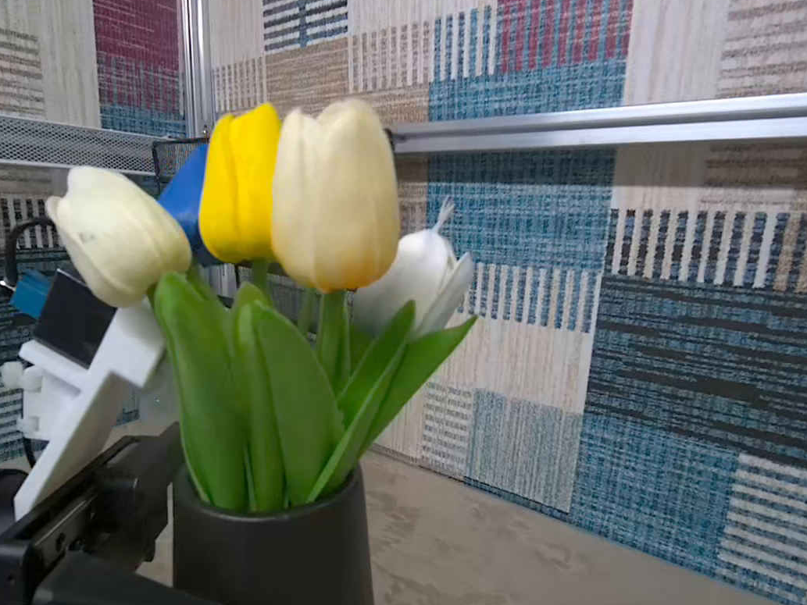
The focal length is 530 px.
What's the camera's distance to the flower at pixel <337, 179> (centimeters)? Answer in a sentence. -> Along the camera's viewing axis, the flower at pixel <337, 179> is 13cm out.
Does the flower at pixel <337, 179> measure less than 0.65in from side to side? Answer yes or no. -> no
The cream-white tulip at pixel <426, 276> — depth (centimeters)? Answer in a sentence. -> The distance between the lens and the cream-white tulip at pixel <426, 276> is 18cm.
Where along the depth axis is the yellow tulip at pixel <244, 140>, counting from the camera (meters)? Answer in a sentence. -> The distance between the lens and the yellow tulip at pixel <244, 140> is 0.15m.
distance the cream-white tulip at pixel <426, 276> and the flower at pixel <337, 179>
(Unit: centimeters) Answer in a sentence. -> Between the cream-white tulip at pixel <426, 276> and the flower at pixel <337, 179>, the distance is 6cm.
